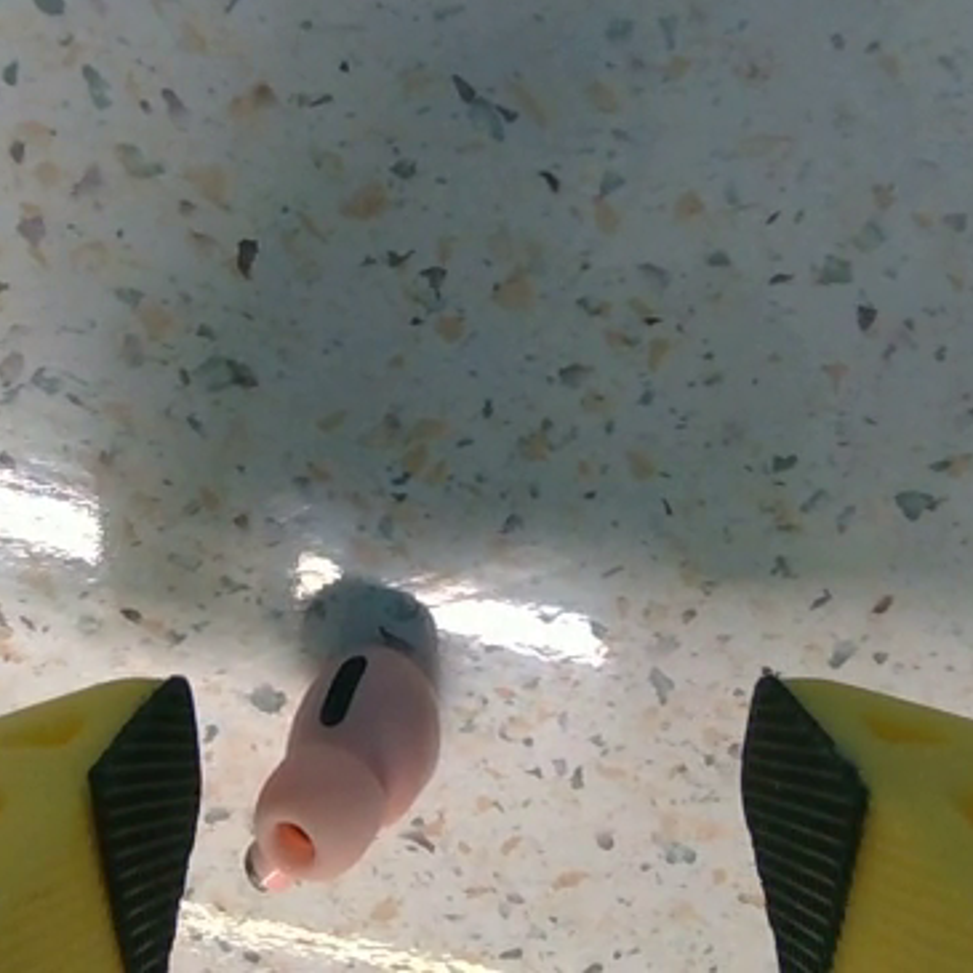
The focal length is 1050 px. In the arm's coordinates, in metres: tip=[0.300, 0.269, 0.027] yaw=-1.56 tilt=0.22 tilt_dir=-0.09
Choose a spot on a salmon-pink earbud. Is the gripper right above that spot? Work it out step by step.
Salmon-pink earbud: at (345, 742)
Spot straight below the gripper: (465, 634)
Offset right in the picture ~ -0.012 m
Offset up in the picture ~ -0.004 m
Picture right, in the arm's axes = (cos(yaw), sin(yaw)) = (cos(-1.56), sin(-1.56)) = (0.011, -1.000)
Picture up, in the arm's axes = (-sin(yaw), cos(yaw)) = (1.000, 0.011)
Move = offset right * picture right + offset up * picture up = -0.012 * (0.011, -1.000) + (-0.004) * (1.000, 0.011) = (-0.004, 0.012) m
Target = tip + move = (0.300, 0.269) + (-0.004, 0.012) = (0.296, 0.281) m
Distance to move = sqrt((-0.004)**2 + 0.012**2) = 0.013 m
Lined up (within 0.02 m)? 0.013 < 0.02, so yes
